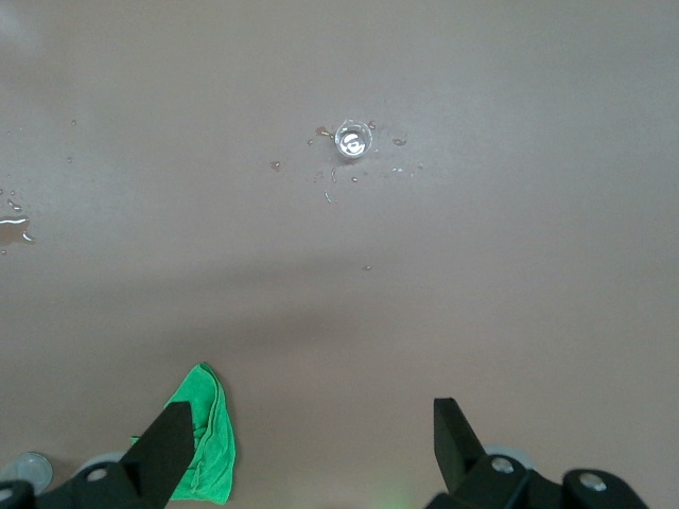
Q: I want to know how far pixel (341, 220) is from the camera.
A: approximately 0.644 meters
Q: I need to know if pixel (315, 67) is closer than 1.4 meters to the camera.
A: yes
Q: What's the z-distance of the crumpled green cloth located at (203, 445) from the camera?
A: approximately 0.664 meters
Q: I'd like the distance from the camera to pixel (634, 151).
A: approximately 0.624 meters
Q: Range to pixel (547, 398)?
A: approximately 0.686 meters
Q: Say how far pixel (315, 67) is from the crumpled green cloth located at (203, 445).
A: approximately 0.622 meters
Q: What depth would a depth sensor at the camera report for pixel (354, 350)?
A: approximately 0.675 meters
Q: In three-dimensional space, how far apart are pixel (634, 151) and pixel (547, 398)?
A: approximately 0.418 meters
